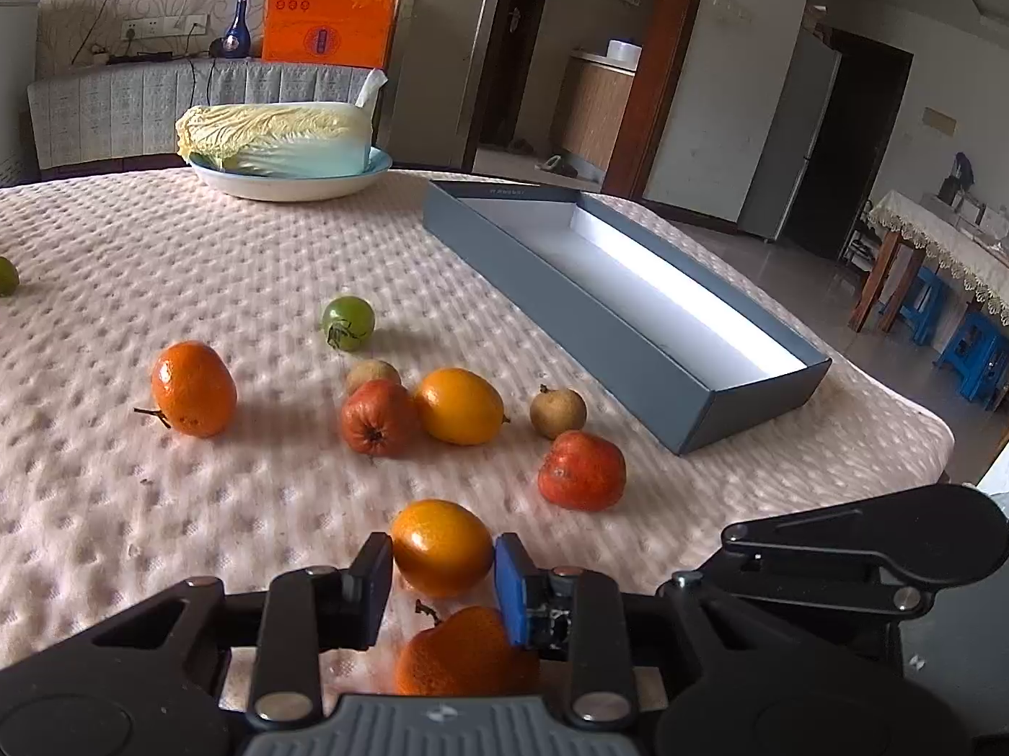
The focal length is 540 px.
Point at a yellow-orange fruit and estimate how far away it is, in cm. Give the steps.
Position in the image: (461, 406)
Opposite edges: (417, 406), (503, 406)
Size in the image = 503 - 417 = 86 px
Real size ~ 3.7 cm
Distance = focal length * real size / size in the image = 540 * 3.7 / 86 = 23.2 cm
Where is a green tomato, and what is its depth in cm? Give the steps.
Position in the image: (347, 321)
Opposite edges: (338, 350), (356, 297)
Size in the image = sqrt((356 - 338)**2 + (350 - 297)**2) = 56 px
Real size ~ 3.0 cm
Distance = focal length * real size / size in the image = 540 * 3.0 / 56 = 28.9 cm
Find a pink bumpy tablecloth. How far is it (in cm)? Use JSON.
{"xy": [50, 488], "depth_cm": 17.1}
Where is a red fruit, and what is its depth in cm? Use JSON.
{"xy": [581, 470], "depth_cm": 20.4}
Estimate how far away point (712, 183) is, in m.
2.595
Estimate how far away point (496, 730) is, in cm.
5.4
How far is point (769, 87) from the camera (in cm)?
220.6
